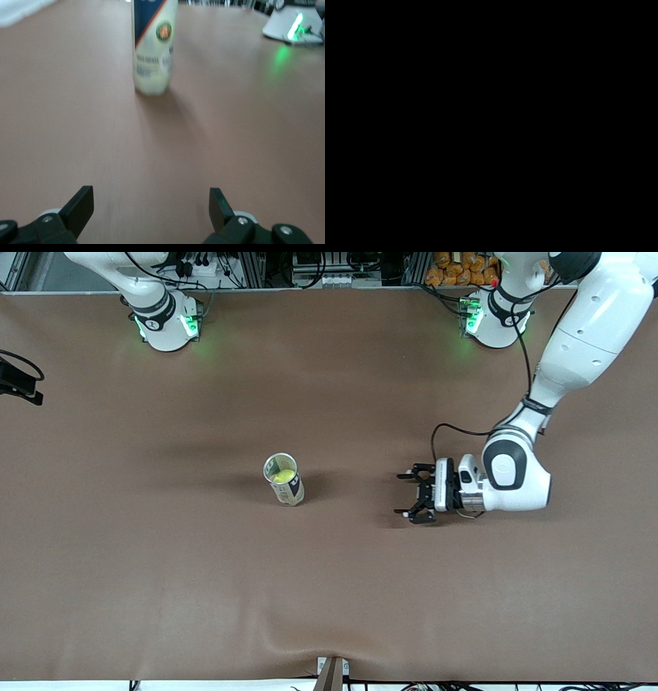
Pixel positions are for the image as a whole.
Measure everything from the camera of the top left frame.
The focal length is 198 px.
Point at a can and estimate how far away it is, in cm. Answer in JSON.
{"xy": [154, 45], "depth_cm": 32.1}
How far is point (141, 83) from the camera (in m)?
0.371
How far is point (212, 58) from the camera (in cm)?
54.7
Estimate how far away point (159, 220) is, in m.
0.198
